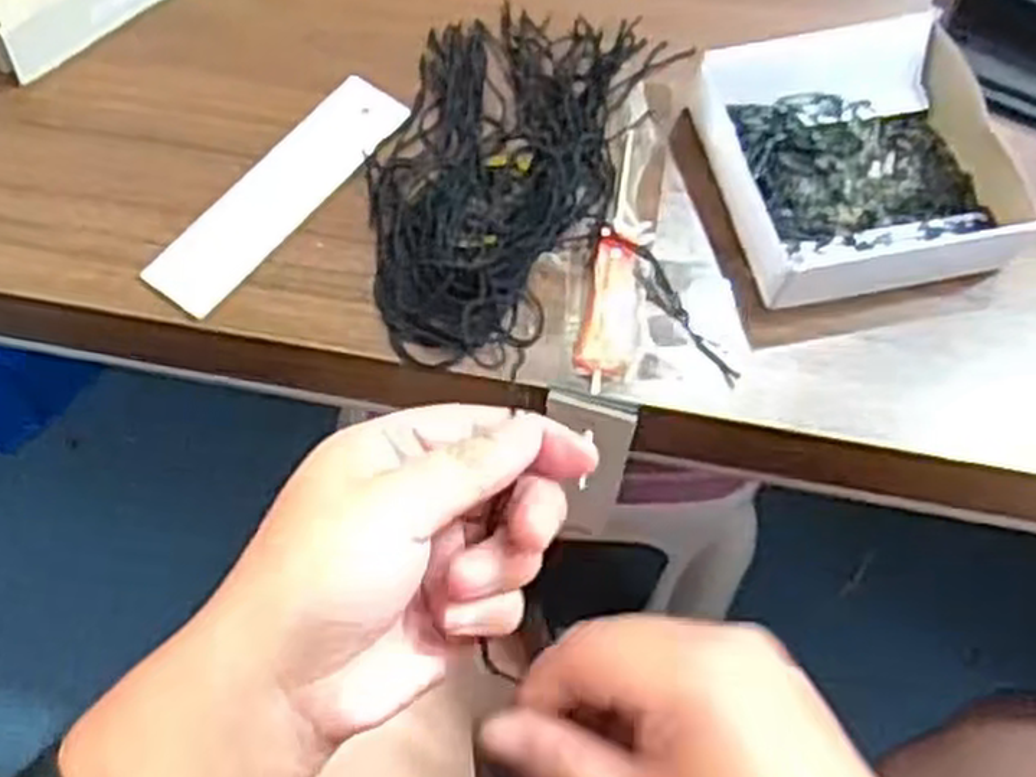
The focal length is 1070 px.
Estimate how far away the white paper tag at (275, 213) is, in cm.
42.8
